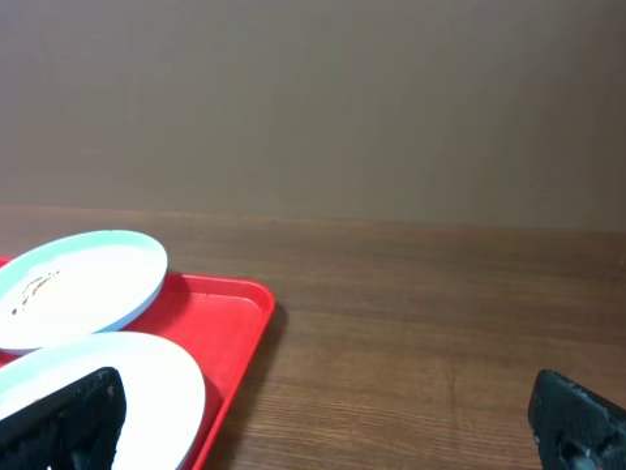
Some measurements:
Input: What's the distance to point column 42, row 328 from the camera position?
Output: About 40.5 centimetres.
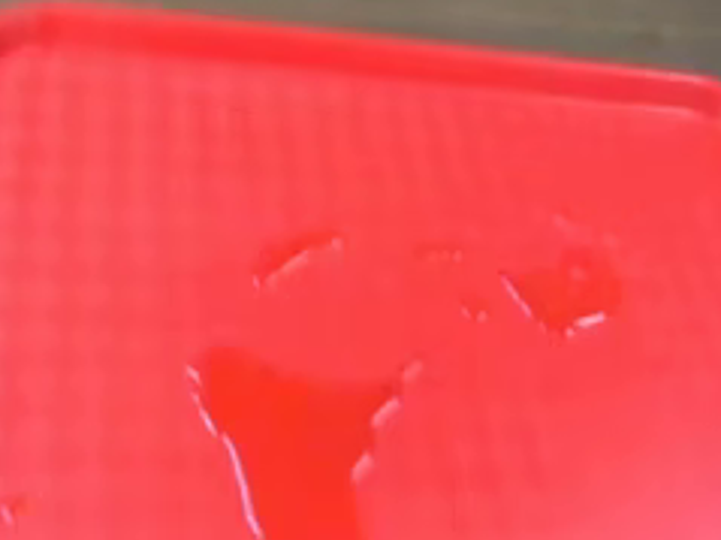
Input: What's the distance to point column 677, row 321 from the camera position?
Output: About 42.7 centimetres.
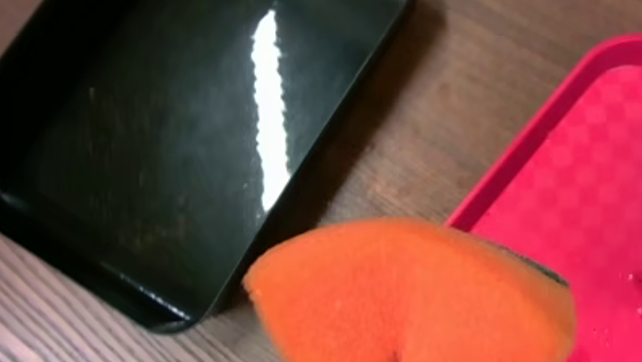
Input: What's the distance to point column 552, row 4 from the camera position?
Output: About 33.3 centimetres.
